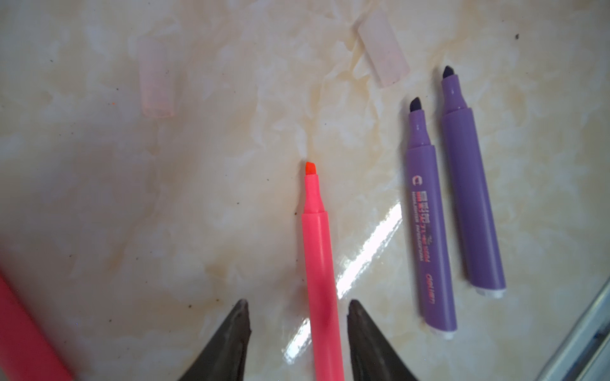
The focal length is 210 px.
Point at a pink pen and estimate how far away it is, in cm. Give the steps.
Pixel: (316, 232)
Endpoints: (306, 273), (333, 270)
Size in pixels = √((333 − 306)² + (273 − 270)²) = 27 px
True size ≈ 1.5 cm
Distance from the camera = focal length × true size ÷ size in pixels = 210 × 1.5 ÷ 27 = 11.7 cm
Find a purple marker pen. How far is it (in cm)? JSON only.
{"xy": [426, 220], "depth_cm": 11.8}
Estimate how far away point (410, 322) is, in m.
0.127
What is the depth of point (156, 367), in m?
0.121
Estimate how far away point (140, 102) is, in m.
0.125
